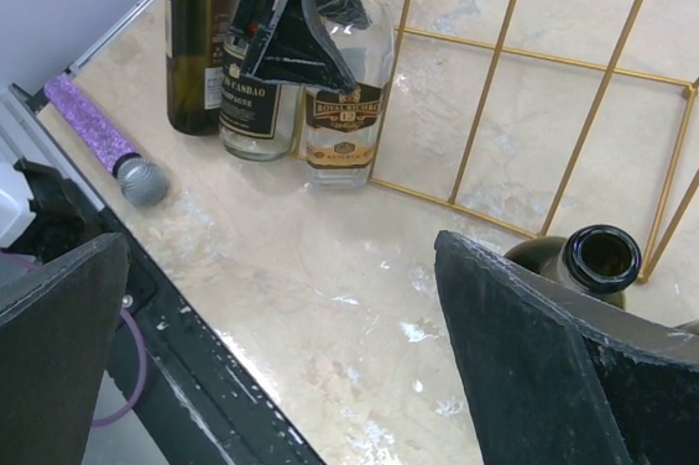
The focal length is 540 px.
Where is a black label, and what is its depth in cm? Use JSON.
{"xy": [248, 97], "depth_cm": 51.9}
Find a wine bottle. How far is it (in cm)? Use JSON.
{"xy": [201, 5], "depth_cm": 52.0}
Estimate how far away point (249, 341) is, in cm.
54.1
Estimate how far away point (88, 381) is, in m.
0.121
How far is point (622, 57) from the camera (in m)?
0.542
